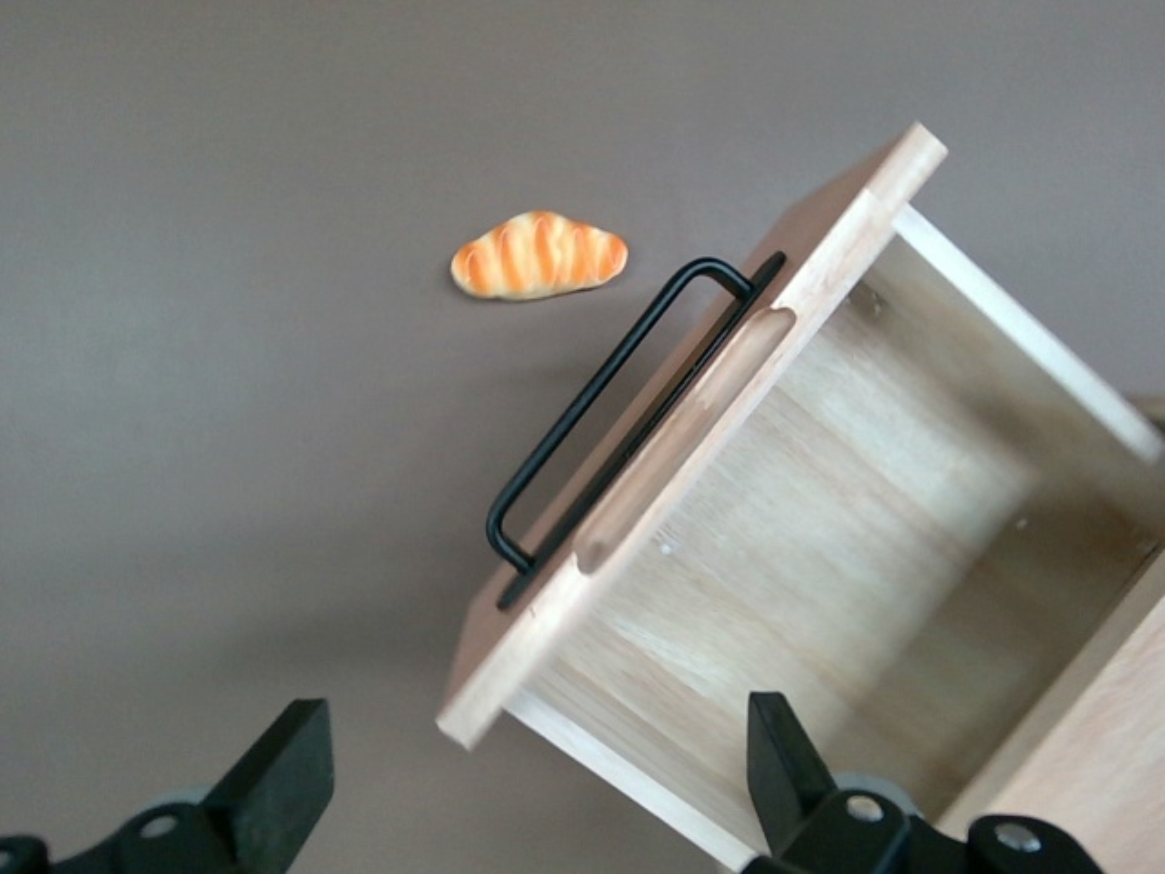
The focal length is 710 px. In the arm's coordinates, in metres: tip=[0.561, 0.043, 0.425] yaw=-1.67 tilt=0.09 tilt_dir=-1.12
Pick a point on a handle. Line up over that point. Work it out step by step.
Handle: pixel (747, 290)
Where the gripper would land: (532, 451)
Offset right in the image ≈ 0.100 m
Offset up in the image ≈ 0.102 m
Image right, in the arm's axes = (cos(yaw), sin(yaw)) = (cos(-1.67), sin(-1.67)) = (-0.099, -0.995)
Image up, in the arm's axes = (-sin(yaw), cos(yaw)) = (0.995, -0.099)
Move = offset right × image right + offset up × image up = 0.100 × (-0.099, -0.995) + 0.102 × (0.995, -0.099) = (0.092, -0.110) m
Target = tip + move = (0.561, 0.043) + (0.092, -0.110) = (0.653, -0.067) m
Distance to move = √(0.092² + (-0.110)²) = 0.143 m
Lined up before moving (within 0.02 m)? 0.143 ≥ 0.02, so no
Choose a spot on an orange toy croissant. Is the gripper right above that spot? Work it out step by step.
Orange toy croissant: pixel (539, 254)
Where the gripper would land: (532, 451)
Offset right in the image ≈ 0.010 m
Offset up in the image ≈ 0.152 m
Image right, in the arm's axes = (cos(yaw), sin(yaw)) = (cos(-1.67), sin(-1.67)) = (-0.099, -0.995)
Image up, in the arm's axes = (-sin(yaw), cos(yaw)) = (0.995, -0.099)
Move = offset right × image right + offset up × image up = 0.010 × (-0.099, -0.995) + 0.152 × (0.995, -0.099) = (0.150, -0.025) m
Target = tip + move = (0.561, 0.043) + (0.150, -0.025) = (0.711, 0.018) m
Distance to move = √(0.150² + (-0.025)²) = 0.152 m
Lined up (within 0.02 m)? 0.152 ≥ 0.02, so no
